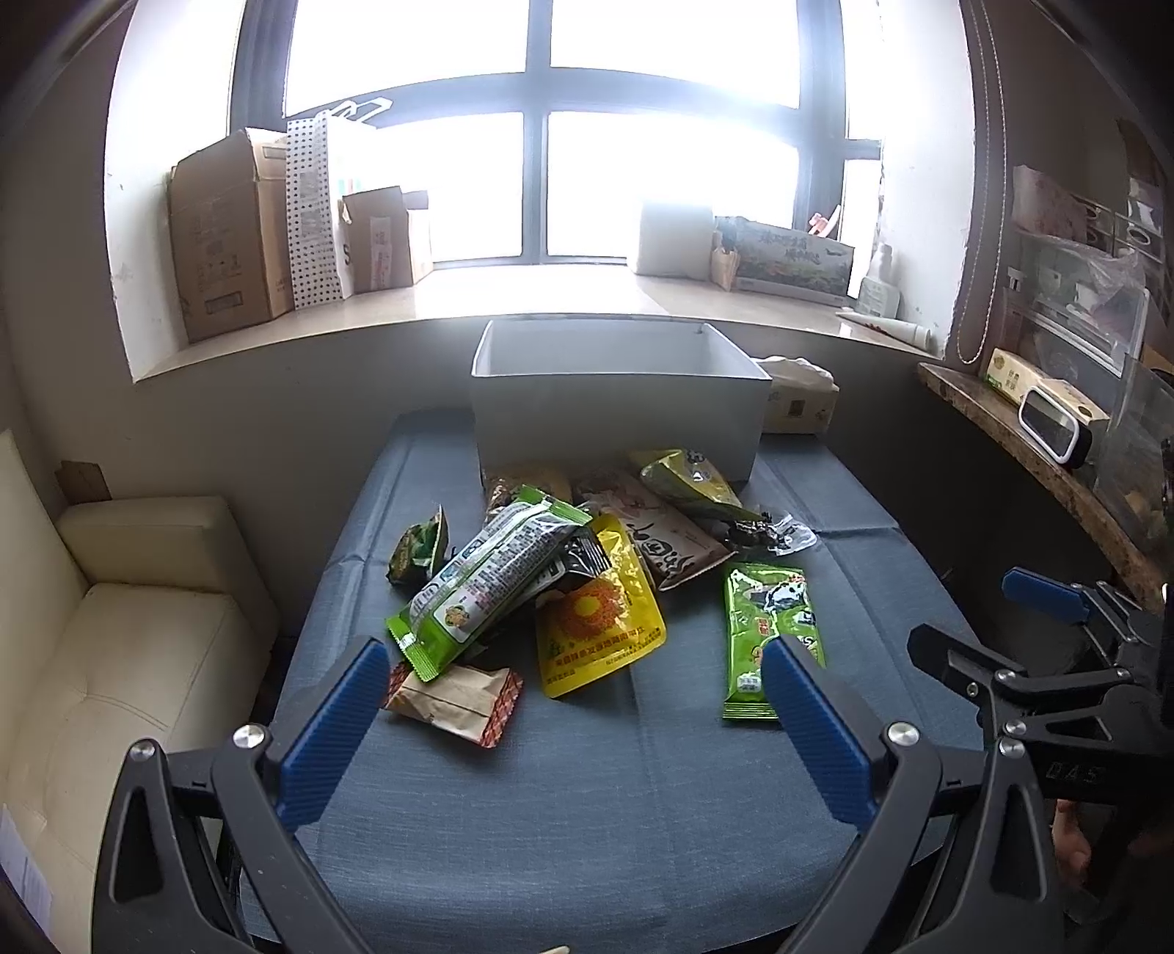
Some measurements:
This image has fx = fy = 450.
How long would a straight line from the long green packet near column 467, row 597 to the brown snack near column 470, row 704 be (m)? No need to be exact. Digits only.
0.07
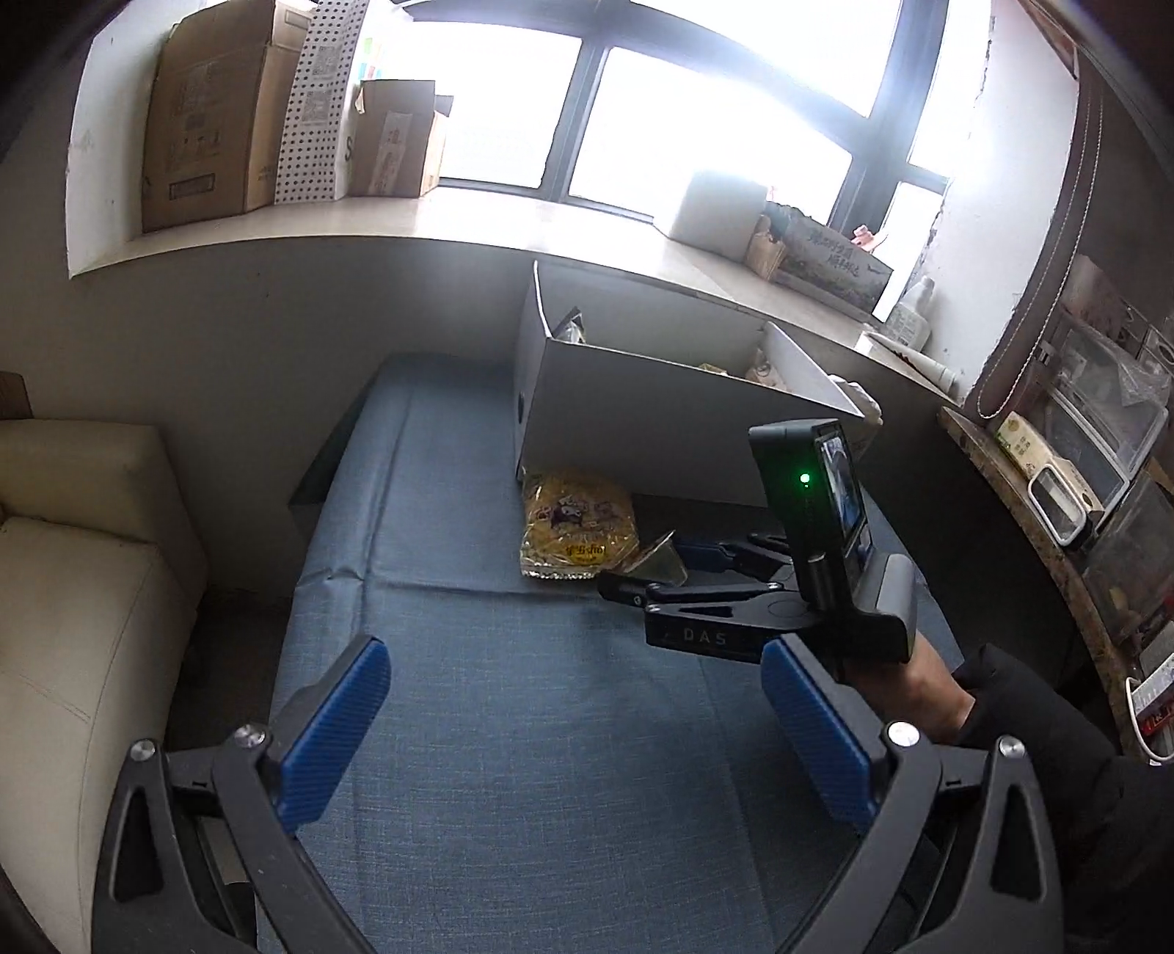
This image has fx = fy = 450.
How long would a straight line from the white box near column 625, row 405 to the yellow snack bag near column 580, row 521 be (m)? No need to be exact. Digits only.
0.09
